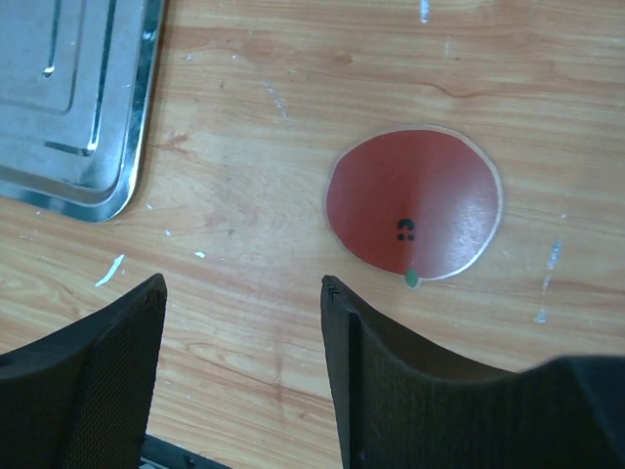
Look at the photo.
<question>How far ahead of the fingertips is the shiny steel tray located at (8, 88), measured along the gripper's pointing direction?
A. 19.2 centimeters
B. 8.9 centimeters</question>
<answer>A</answer>
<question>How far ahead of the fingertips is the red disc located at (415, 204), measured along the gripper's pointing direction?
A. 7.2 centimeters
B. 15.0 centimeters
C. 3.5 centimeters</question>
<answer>A</answer>
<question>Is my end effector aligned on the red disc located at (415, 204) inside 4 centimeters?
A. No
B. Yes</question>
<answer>A</answer>
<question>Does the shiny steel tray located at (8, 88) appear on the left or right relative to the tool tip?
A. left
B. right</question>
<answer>A</answer>
